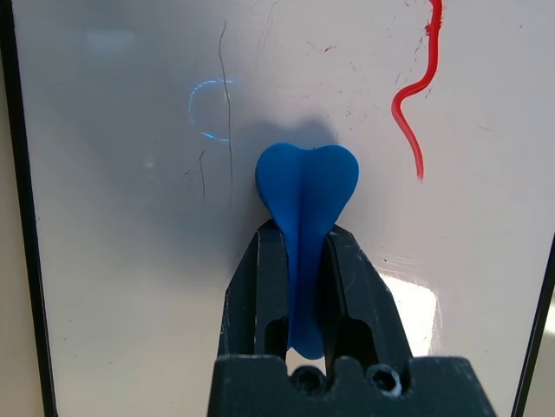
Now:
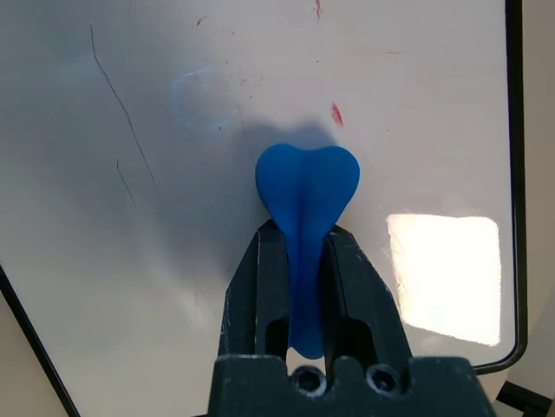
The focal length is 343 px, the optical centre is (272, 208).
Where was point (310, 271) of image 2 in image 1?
moved
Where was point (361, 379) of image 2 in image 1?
on the gripper
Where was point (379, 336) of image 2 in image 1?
on the gripper
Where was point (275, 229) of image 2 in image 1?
on the gripper
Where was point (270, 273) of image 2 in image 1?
on the gripper
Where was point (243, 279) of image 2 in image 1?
on the gripper
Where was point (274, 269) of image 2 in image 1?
on the gripper
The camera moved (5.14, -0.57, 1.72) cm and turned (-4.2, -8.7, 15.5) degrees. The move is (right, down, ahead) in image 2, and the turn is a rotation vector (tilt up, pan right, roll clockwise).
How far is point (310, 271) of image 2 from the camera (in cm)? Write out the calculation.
Same point in image 1: it moved, so can't triangulate
Estimated depth ≈ 11.0 cm
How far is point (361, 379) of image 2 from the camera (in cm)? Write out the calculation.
Same point in image 1: it moves with the camera, so can't triangulate
Estimated depth ≈ 6.3 cm
